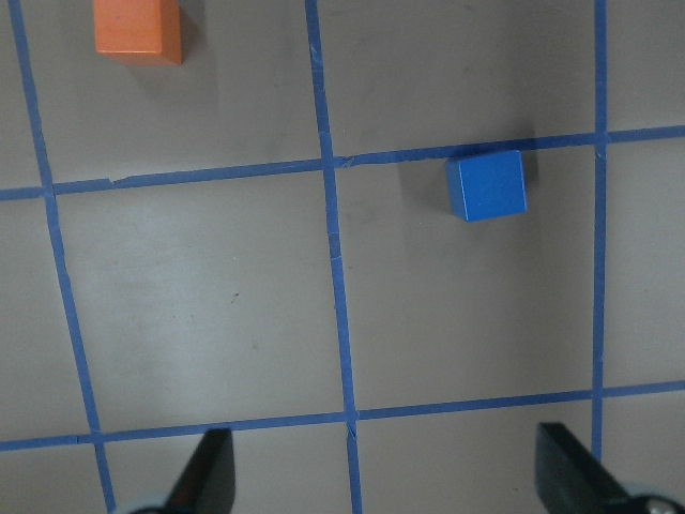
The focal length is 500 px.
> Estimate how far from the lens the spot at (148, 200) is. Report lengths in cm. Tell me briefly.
About 43.7 cm from the camera.
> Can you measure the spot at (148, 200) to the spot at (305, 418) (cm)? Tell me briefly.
Best guess: 24.9 cm.
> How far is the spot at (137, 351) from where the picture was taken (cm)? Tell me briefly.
About 46.5 cm.
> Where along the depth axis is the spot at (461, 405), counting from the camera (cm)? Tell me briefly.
I'd estimate 47.9 cm.
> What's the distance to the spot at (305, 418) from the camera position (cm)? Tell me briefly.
Somewhere near 48.0 cm.
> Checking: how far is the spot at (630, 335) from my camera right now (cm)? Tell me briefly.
Maybe 46.7 cm.
